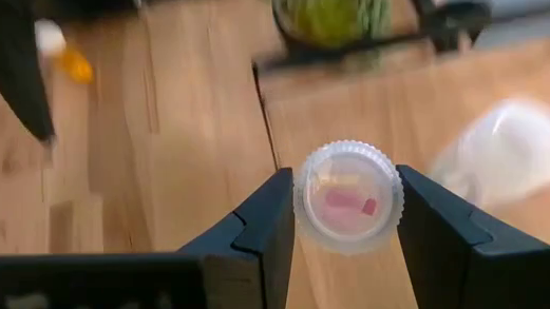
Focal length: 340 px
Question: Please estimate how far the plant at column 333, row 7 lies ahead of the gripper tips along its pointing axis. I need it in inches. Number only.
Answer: 9

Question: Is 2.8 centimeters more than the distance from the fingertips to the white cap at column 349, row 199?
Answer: Yes

